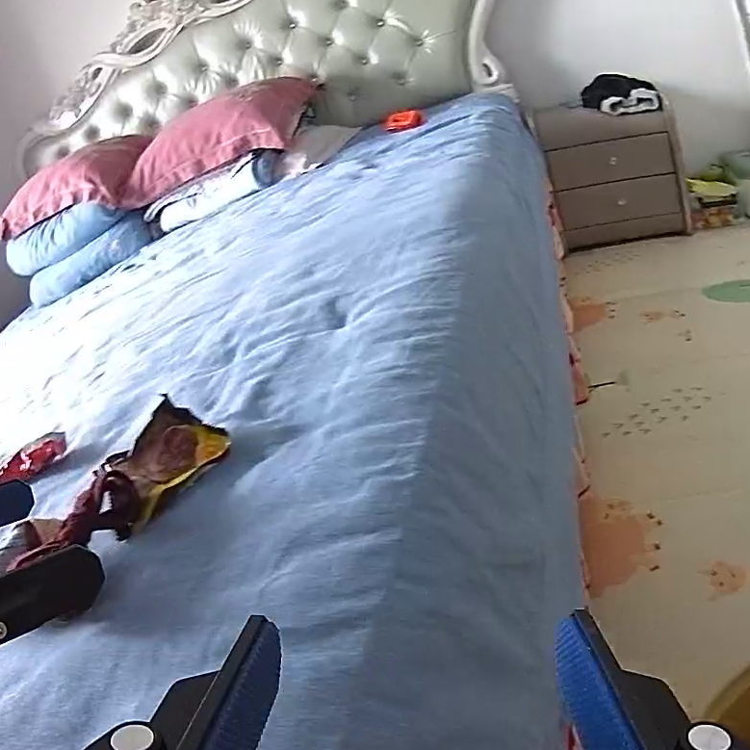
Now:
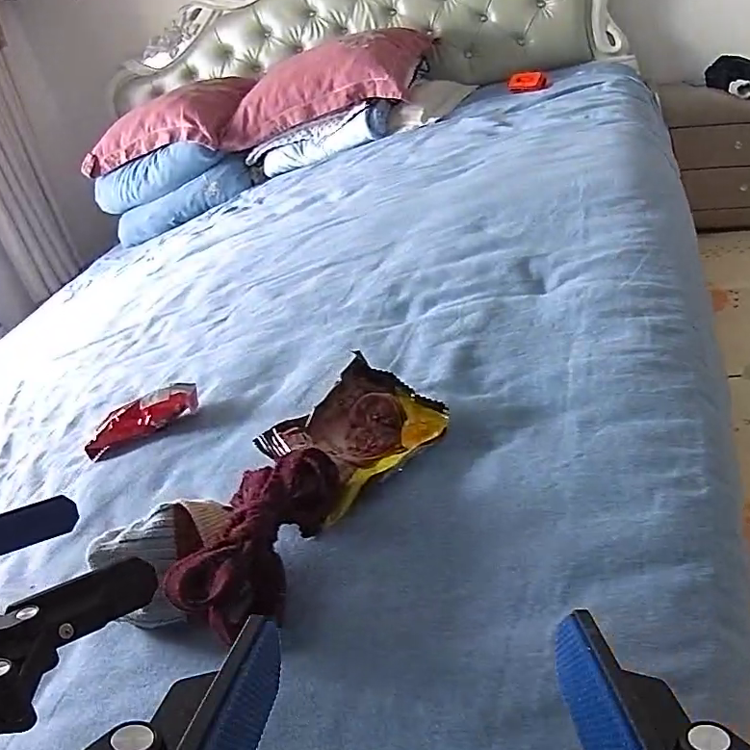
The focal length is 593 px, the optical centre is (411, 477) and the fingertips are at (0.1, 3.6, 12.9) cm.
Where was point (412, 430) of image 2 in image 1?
[202, 452]
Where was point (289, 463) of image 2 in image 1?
[98, 483]
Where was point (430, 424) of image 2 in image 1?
[216, 446]
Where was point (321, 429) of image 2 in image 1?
[139, 458]
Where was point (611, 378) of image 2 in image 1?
[362, 393]
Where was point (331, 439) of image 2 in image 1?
[147, 465]
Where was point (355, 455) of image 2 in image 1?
[161, 476]
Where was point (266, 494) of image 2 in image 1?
[83, 507]
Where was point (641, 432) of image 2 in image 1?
[370, 434]
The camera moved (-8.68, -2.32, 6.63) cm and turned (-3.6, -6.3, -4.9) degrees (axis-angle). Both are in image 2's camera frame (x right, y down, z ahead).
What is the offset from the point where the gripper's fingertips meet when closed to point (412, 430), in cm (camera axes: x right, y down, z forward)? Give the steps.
Match in image 1: (202, 452)
Lens distortion: too large to triangulate
Depth ≈ 29.1 cm
Right of the camera = (x − centre x) × depth / focal length = (412 − 411) × 29.1 / 593 = 0.0 cm
Down from the camera = (y − centre y) × depth / focal length = (430 − 477) × 29.1 / 593 = -2.3 cm
Offset = (right, down, depth) − fingertips = (0.0, -2.3, 29.1) − (0.1, 3.6, 12.9) = (-0.1, -5.9, 16.2) cm
Would closing now pinch that exact spot? no
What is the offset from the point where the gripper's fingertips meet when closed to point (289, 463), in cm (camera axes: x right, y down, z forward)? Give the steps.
Match in image 1: (98, 483)
Lens distortion: too large to triangulate
Depth ≈ 24.9 cm
Right of the camera = (x − centre x) × depth / focal length = (289 − 411) × 24.9 / 593 = -5.1 cm
Down from the camera = (y − centre y) × depth / focal length = (463 − 477) × 24.9 / 593 = -0.6 cm
Offset = (right, down, depth) − fingertips = (-5.1, -0.6, 24.9) − (0.1, 3.6, 12.9) = (-5.2, -4.2, 12.0) cm
Would closing now pinch that exact spot? no
